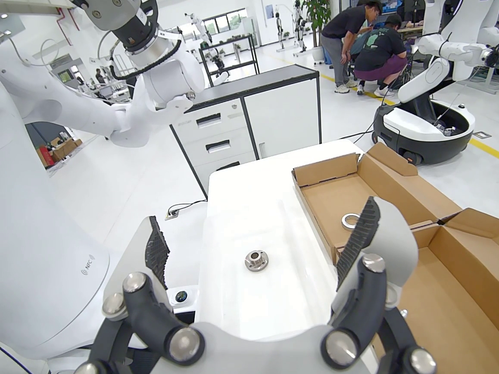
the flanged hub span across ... 5.5 centimetres
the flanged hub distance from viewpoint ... 46.9 centimetres
